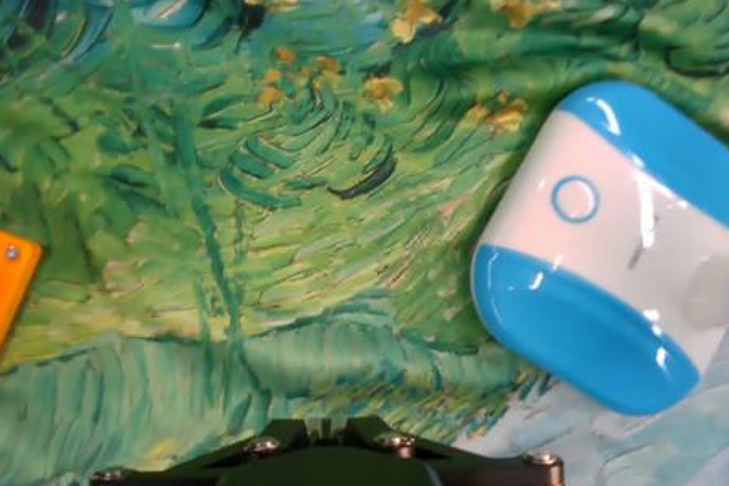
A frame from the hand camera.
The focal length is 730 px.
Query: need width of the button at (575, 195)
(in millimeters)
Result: 25 millimetres
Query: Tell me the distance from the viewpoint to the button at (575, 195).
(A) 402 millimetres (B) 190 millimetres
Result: A
